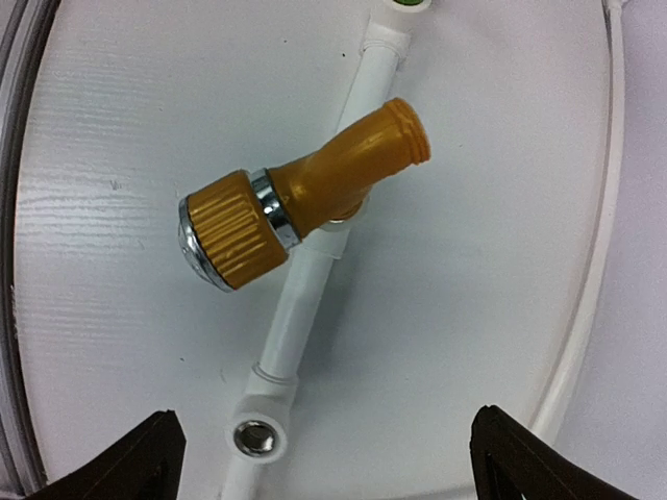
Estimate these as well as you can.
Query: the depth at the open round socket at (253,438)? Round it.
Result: I'd say 0.20 m.
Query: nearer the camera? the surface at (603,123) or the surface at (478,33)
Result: The surface at (478,33), it seems.
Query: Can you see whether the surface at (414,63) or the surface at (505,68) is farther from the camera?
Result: I think the surface at (505,68).
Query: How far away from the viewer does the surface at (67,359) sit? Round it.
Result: Maybe 0.19 m.
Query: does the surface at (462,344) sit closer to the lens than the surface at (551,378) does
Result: Yes
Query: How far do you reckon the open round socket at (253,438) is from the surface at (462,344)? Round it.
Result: Around 0.22 m.
